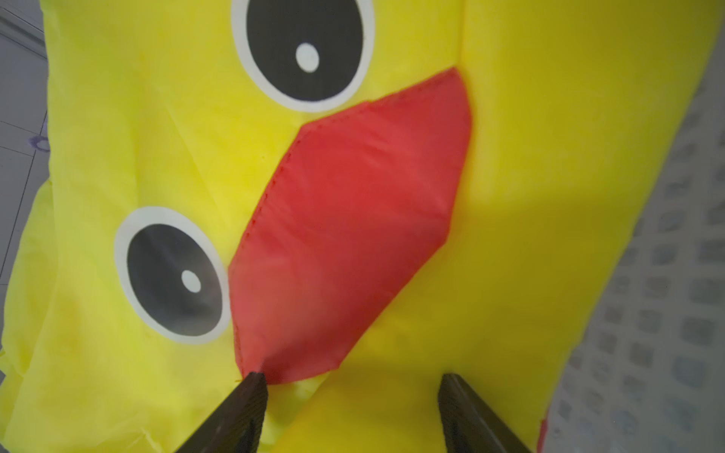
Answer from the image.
From the viewpoint of this photo, point <70, 373> is 12.3cm away.
The photo places point <102, 383> at a depth of 12.5cm.
The distance from the camera to point <212, 261> minus the distance to point <254, 34> comes out to 2.5cm.
